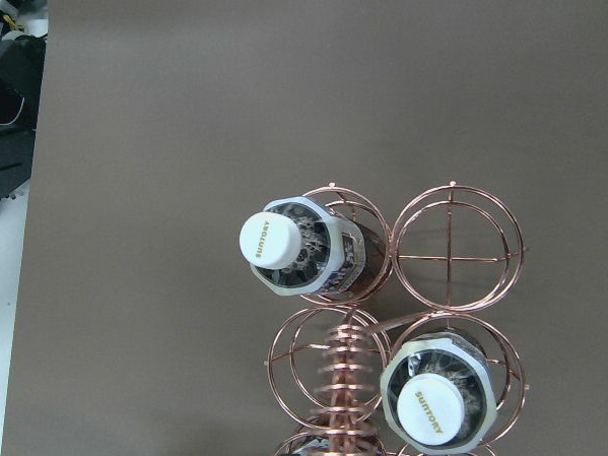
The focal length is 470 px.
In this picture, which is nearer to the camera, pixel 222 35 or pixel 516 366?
pixel 516 366

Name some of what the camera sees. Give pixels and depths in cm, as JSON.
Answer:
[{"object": "coiled handle", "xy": [343, 376], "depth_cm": 33.4}, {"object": "basket", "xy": [458, 258], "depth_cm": 45.7}, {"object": "tea", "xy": [277, 237], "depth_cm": 28.5}]

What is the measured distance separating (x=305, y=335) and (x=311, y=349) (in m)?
0.01

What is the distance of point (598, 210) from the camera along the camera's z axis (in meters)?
0.45

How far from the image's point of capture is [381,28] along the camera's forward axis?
0.48 m

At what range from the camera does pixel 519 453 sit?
43.8cm

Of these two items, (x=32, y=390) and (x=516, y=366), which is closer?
(x=516, y=366)

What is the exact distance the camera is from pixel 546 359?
0.44 metres

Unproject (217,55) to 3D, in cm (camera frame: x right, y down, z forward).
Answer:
(-9.1, -18.3, 50.0)

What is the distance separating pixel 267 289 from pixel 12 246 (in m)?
0.37

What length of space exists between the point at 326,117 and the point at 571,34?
25.1cm

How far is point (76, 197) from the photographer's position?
0.51m

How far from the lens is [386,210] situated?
1.539ft

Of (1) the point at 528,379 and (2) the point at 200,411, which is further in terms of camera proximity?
(2) the point at 200,411

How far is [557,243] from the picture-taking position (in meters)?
0.45

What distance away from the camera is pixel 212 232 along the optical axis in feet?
1.60

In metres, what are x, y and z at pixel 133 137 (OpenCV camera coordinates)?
(-0.183, -0.097, 0.504)

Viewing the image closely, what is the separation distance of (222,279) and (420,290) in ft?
0.65
